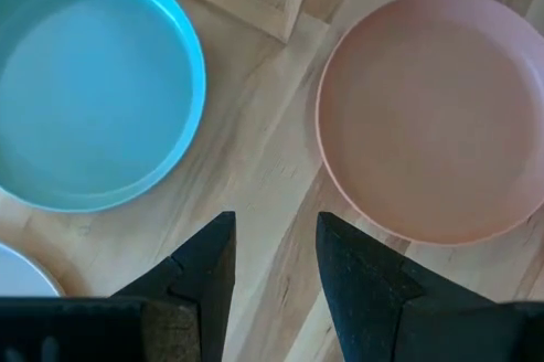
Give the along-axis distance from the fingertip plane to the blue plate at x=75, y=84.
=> 184 millimeters
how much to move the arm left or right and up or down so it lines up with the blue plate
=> left by 145 millimeters and up by 21 millimeters
